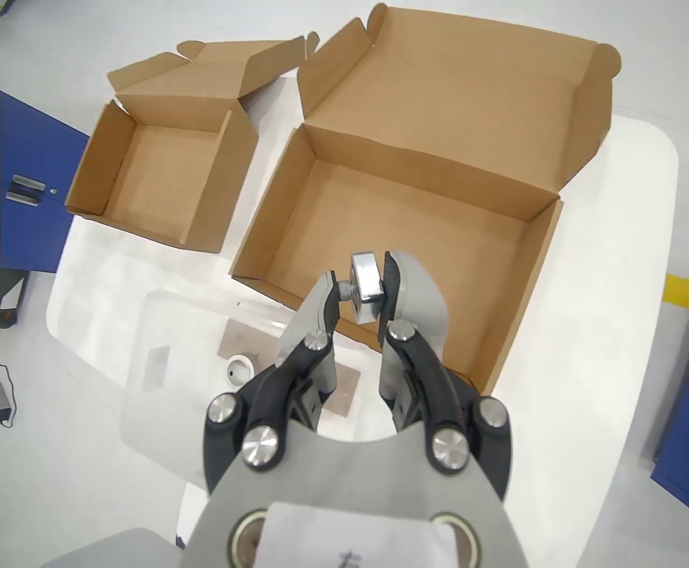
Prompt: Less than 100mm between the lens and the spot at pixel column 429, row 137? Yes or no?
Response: no

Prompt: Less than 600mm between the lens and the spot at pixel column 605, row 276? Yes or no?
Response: yes

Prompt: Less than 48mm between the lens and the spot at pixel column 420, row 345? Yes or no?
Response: no

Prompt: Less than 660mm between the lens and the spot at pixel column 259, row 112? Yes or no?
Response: yes

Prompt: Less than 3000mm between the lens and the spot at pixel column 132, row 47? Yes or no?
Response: yes

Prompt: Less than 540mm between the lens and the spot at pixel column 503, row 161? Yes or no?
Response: yes

